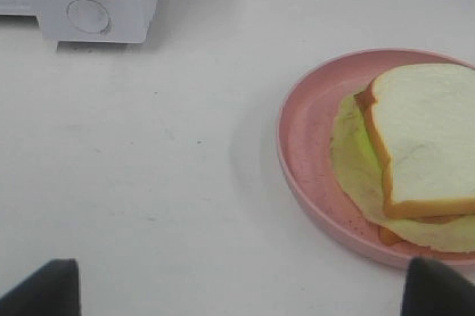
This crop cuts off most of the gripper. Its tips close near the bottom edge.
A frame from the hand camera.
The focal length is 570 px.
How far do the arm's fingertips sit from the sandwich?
0.298 m
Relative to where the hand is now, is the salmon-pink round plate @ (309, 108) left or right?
right
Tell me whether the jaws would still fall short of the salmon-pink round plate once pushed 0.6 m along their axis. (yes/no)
no
